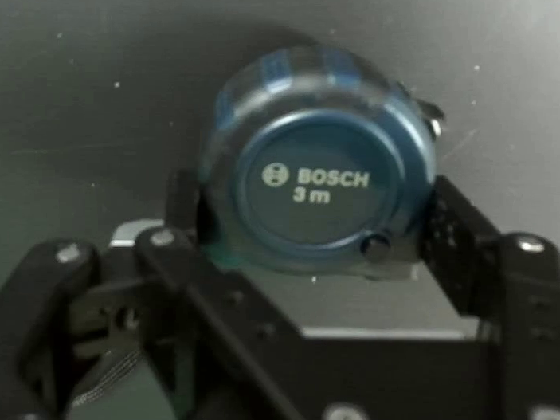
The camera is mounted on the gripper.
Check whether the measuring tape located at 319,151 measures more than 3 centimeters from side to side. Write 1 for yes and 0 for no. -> 1
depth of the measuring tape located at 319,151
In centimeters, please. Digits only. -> 14.2
